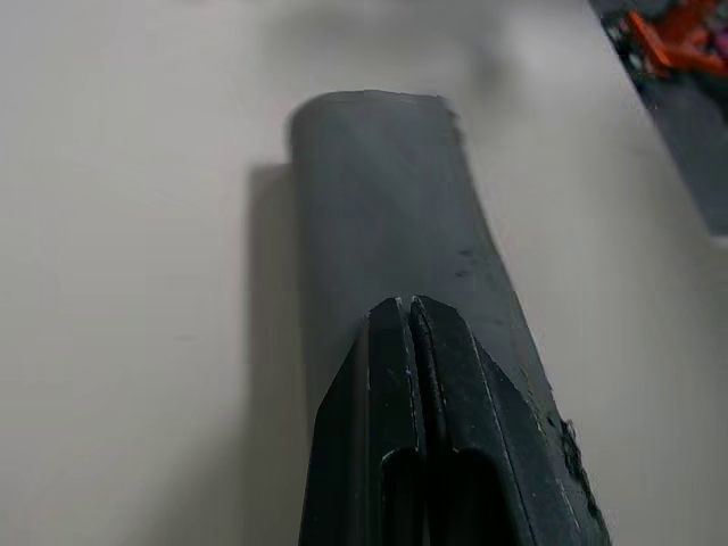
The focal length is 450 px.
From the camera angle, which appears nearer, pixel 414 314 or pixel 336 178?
pixel 414 314

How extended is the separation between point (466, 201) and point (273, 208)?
0.07 m

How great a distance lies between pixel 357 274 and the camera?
10.8cm

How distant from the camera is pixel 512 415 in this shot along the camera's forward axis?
62mm

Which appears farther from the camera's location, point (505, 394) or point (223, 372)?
point (223, 372)

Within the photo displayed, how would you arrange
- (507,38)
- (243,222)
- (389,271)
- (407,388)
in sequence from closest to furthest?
1. (407,388)
2. (389,271)
3. (243,222)
4. (507,38)

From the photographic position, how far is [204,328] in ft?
0.43

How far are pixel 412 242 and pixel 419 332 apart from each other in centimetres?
4.0

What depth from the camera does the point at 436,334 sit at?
0.244 feet

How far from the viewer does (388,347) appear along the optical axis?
73 millimetres

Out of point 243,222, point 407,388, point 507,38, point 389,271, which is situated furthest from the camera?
point 507,38

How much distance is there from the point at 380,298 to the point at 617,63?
241mm

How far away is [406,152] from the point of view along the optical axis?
12.9 cm

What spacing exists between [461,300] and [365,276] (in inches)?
0.93

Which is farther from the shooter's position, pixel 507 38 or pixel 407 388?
pixel 507 38

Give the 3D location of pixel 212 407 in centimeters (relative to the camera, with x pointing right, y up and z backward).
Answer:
(-4.1, -3.6, -11.9)

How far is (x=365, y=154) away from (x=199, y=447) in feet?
0.29

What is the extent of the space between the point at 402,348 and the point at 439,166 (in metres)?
0.07

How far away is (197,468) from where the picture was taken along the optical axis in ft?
0.37

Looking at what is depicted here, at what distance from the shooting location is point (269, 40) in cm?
20.1

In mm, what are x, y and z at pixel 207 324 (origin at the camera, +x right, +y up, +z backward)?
(-46, -15, -131)

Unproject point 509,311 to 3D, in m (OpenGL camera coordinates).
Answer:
(0.036, -0.009, -0.111)

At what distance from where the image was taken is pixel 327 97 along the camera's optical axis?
0.457 feet
